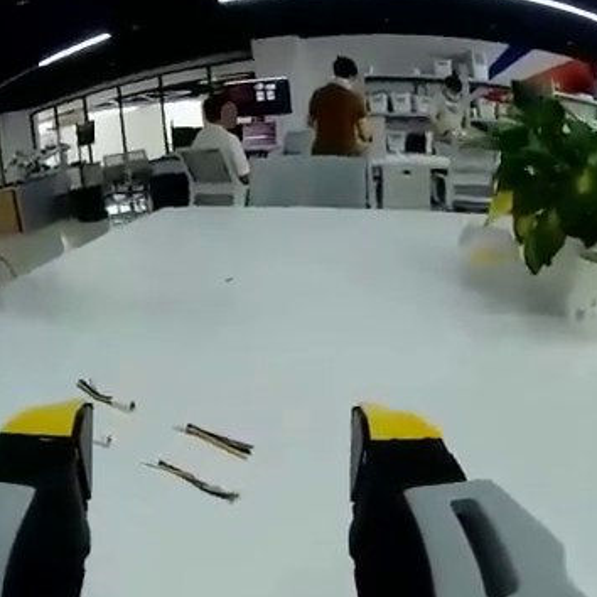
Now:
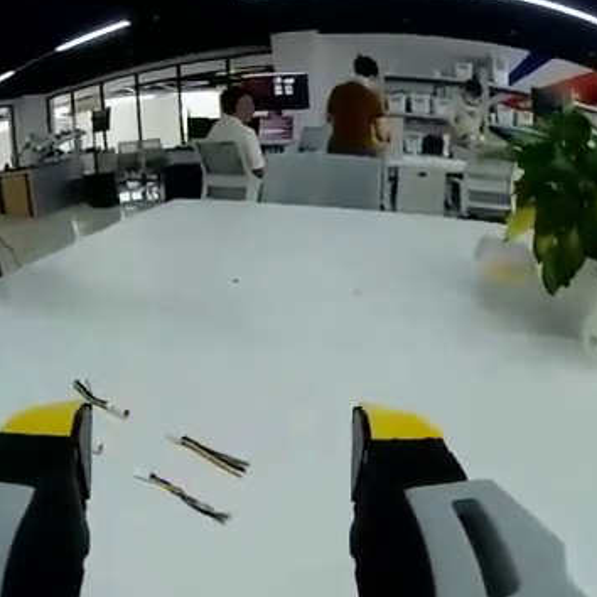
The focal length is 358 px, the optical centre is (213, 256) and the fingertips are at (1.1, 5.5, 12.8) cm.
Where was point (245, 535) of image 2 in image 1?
[251, 516]
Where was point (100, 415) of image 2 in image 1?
[104, 412]
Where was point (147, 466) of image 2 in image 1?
[155, 453]
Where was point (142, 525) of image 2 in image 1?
[153, 510]
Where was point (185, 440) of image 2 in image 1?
[190, 428]
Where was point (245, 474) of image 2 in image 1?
[250, 456]
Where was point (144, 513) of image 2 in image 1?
[152, 498]
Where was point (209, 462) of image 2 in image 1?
[215, 447]
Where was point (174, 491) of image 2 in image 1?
[182, 476]
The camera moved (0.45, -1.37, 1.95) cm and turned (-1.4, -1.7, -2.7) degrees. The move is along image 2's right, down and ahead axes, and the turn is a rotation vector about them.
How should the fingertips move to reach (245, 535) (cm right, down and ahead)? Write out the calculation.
Match in image 1: (251, 516)
Lens distortion: too large to triangulate
Depth by eye: about 20.2 cm
Right of the camera: about 2.3 cm
Down from the camera: about 20.4 cm
Offset = (right, down, depth) - fingertips = (2.3, 20.4, 20.2) - (1.1, 5.5, 12.8) = (1.2, 14.9, 7.4) cm
Would closing now pinch that exact spot? no
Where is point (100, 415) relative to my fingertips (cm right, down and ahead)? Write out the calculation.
Match in image 1: (104, 412)
Lens distortion: too large to triangulate
Depth by eye: about 33.0 cm
Right of the camera: about -11.7 cm
Down from the camera: about 16.5 cm
Offset = (right, down, depth) - fingertips = (-11.7, 16.5, 33.0) - (1.1, 5.5, 12.8) = (-12.8, 11.0, 20.2) cm
Would closing now pinch that exact spot? no
